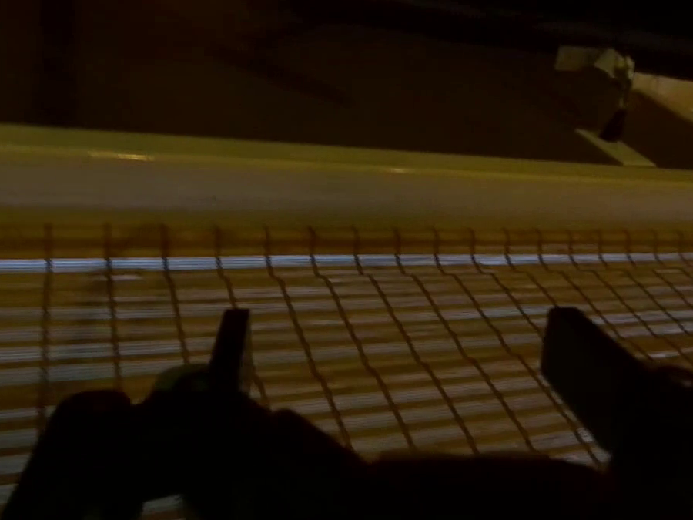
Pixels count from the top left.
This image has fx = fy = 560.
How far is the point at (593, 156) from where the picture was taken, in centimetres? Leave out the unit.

90.1

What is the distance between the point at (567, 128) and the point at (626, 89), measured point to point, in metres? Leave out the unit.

0.102

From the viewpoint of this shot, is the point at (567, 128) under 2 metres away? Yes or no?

Yes

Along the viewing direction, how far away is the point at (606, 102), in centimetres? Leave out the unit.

99.2

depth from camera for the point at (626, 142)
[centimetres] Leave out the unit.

97.5

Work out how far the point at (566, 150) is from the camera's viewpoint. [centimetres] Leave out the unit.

89.8

